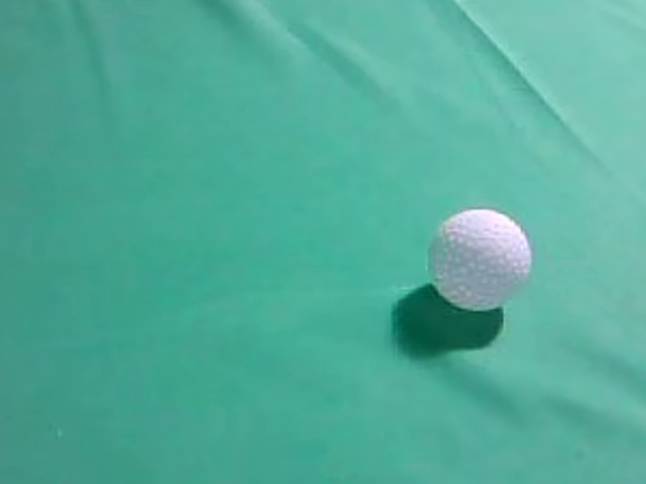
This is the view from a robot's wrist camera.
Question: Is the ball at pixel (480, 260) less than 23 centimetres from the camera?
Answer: no

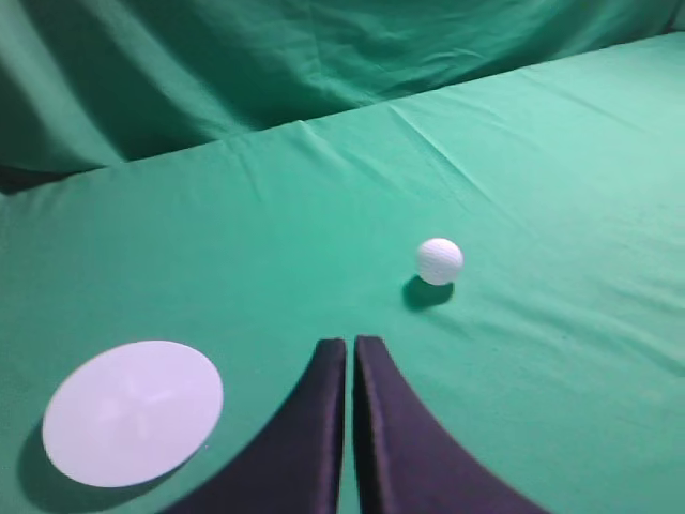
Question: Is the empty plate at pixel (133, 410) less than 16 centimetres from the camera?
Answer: no

